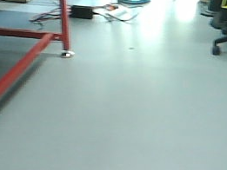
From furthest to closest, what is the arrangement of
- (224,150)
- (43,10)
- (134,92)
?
(43,10) → (134,92) → (224,150)

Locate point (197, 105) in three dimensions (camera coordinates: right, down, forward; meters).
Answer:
(0.412, 0.099, 2.076)

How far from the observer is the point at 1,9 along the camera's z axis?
11.412 ft

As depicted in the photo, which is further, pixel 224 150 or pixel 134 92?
pixel 134 92

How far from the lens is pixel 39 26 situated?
3.108 meters

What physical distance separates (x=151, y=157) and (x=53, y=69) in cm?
99.0

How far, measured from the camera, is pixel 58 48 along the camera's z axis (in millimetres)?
2760

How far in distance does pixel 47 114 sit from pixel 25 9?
1657 millimetres

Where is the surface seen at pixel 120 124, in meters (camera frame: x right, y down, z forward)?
(0.032, 0.180, 1.954)

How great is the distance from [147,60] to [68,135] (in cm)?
87.5

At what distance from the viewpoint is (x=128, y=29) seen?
304.7 cm

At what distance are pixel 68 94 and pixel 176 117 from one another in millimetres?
577

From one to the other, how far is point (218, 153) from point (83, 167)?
21.79 inches

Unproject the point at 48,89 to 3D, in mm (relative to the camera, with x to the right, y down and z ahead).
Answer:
(-343, 20, 2281)

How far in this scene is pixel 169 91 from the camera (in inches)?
87.26

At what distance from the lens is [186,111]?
203.1 cm

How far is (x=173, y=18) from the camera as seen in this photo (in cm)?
320.5

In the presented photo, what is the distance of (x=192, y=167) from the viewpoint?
1661 mm

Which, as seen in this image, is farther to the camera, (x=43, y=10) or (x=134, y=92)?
(x=43, y=10)

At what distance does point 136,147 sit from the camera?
1790 mm

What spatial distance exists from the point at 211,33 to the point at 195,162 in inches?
56.93

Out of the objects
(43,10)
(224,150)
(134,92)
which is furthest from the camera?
(43,10)
